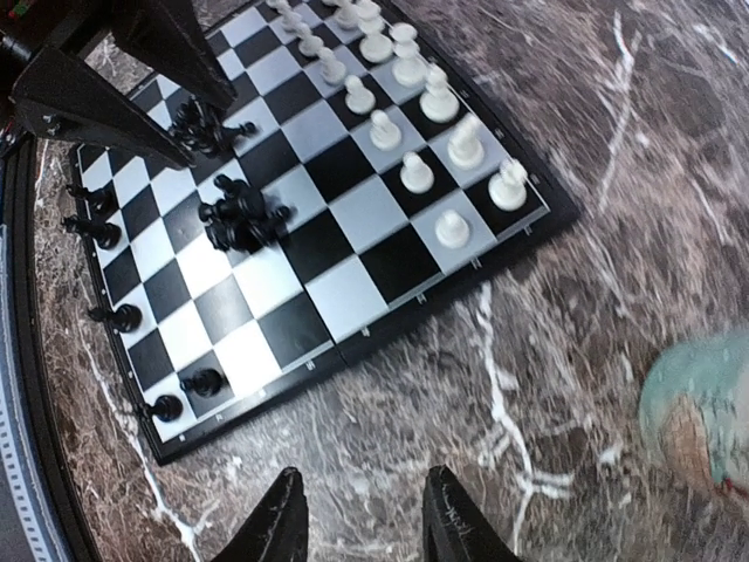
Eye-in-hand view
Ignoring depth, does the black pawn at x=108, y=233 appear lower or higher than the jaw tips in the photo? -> Higher
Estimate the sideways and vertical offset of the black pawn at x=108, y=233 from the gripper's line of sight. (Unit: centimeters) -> 17.7 cm left and 1.5 cm up
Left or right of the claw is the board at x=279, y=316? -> Left
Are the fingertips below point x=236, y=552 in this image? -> No
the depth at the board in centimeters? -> Approx. 20.7 cm
